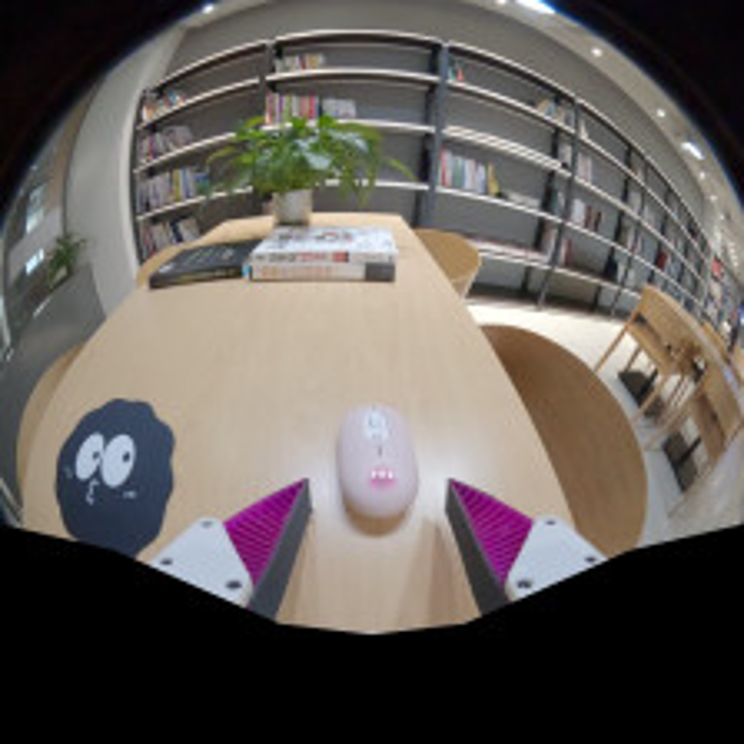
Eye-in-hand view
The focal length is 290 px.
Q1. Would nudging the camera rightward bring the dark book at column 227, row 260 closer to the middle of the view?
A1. no

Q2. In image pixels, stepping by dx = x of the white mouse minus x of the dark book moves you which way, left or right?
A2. right

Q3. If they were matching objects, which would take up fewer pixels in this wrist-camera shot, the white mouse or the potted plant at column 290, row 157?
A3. the potted plant

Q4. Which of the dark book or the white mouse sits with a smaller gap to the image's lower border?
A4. the white mouse

